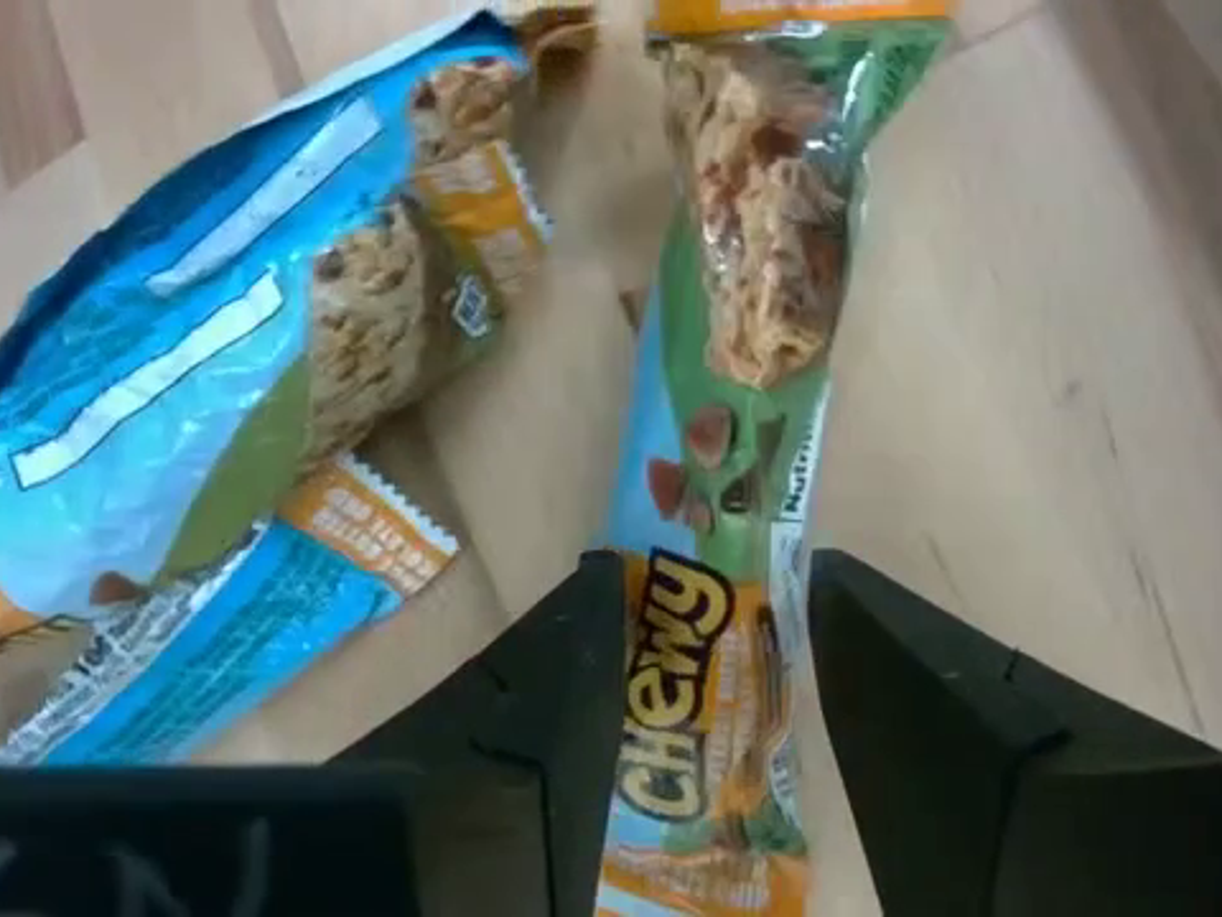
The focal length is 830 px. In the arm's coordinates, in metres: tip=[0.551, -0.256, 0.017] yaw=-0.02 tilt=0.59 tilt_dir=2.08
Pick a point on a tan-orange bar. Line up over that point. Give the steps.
Tan-orange bar: pixel (734, 459)
Spot straight below the gripper: (734, 593)
Error right in the picture ≈ 0.003 m
Error up in the picture ≈ 0.016 m
Picture right, in the arm's axes = (cos(yaw), sin(yaw)) = (cos(-0.02), sin(-0.02)) = (1.000, -0.020)
Picture up, in the arm's axes = (-sin(yaw), cos(yaw)) = (0.020, 1.000)
Move = error right × picture right + error up × picture up = 0.003 × (1.000, -0.020) + 0.016 × (0.020, 1.000) = (0.003, 0.016) m
Target = tip + move = (0.551, -0.256) + (0.003, 0.016) = (0.554, -0.240) m
Distance to move = √(0.003² + 0.016²) = 0.016 m
Lined up already (within 0.02 m)? 0.016 < 0.02, so yes
